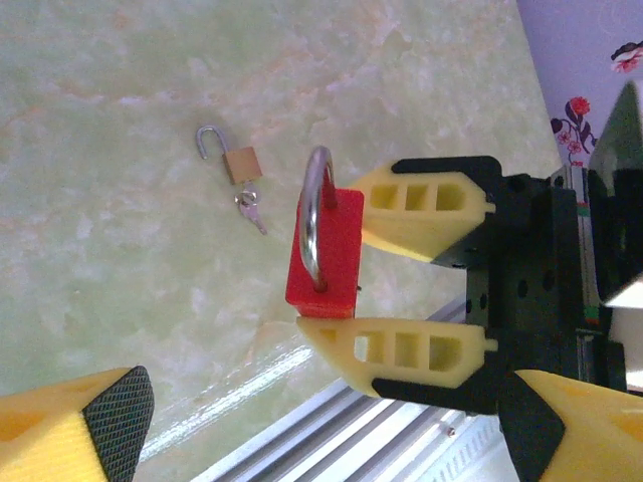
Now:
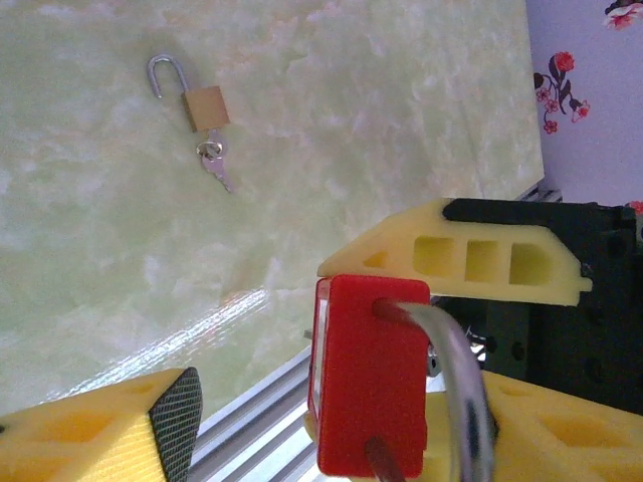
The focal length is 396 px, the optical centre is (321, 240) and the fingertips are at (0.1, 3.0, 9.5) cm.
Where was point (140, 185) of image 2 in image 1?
[189, 228]
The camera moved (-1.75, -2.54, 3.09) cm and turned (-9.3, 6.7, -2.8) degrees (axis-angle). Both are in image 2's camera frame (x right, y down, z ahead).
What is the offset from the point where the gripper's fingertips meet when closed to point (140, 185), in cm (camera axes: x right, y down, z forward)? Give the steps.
Match in image 1: (189, 228)
Lens distortion: small
With the camera's turn undone = (189, 228) rotated by (9.3, -6.7, 2.8) degrees = (134, 152)
Parallax in y = 152 - 185 = -33 px
Pixels from centre = 152 - 240 = -88 px
Depth = (focal length * move down - pixels from centre * move ahead) / parallax = (396 * (-2.54) - (-88) * 3.09) / (-33) = (-1005.84 - (-271.92)) / (-33) = -733.92 / (-33) = 22.2 cm
Right of the camera = (x - centre x) * depth / focal length = (140 - 321) * 22.2 / 396 = -10.1 cm
Down from the camera = (y - centre y) * depth / focal length = (185 - 240) * 22.2 / 396 = -3.1 cm
From the fingertips = (right, down, depth) - fingertips = (-10.1, -3.1, 22.2) - (0.1, 3.0, 9.5) = (-10.2, -6.1, 12.7) cm
Between the fingers? no
